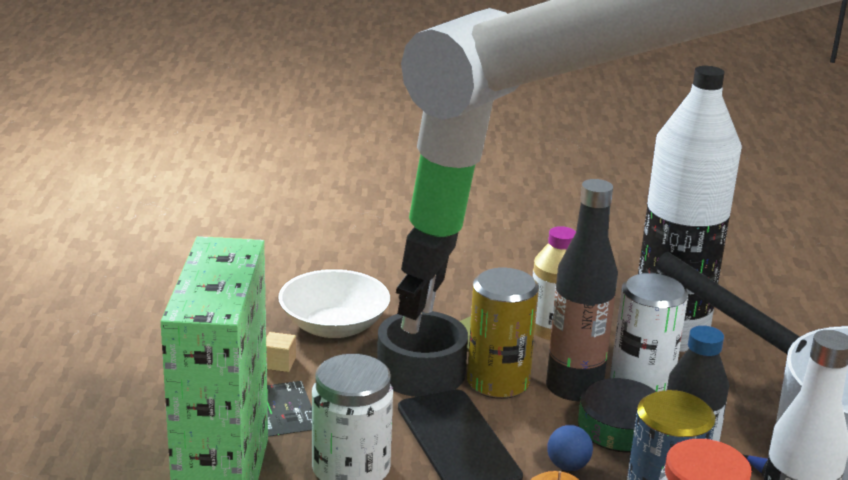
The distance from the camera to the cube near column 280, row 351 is 1.31 metres.
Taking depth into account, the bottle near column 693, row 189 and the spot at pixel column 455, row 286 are 0.33 metres apart.
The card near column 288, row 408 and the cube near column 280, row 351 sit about 0.07 metres from each other.
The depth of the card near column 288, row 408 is 1.26 metres.
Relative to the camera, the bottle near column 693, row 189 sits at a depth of 1.30 metres.
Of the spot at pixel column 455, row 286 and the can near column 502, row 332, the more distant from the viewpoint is the spot at pixel column 455, row 286.
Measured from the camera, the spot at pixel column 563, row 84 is 2.13 metres away.
